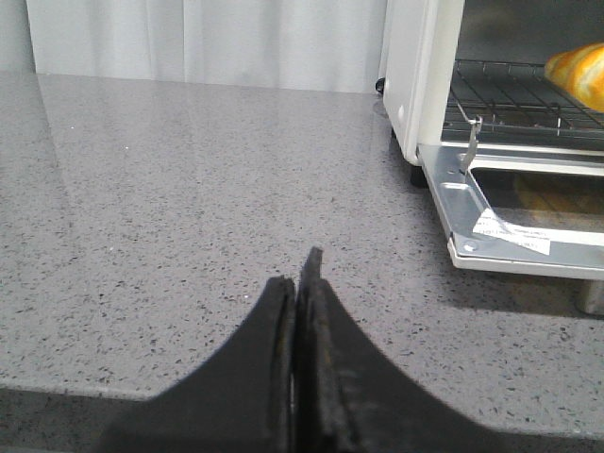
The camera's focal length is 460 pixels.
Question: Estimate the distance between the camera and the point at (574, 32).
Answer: Its depth is about 20.8 in.

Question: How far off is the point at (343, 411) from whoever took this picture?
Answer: 2.5 in.

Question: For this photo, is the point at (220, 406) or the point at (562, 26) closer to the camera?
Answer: The point at (220, 406) sits closer.

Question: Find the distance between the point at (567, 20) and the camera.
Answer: Looks like 20.6 in.

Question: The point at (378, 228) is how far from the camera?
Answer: Approximately 13.0 in.

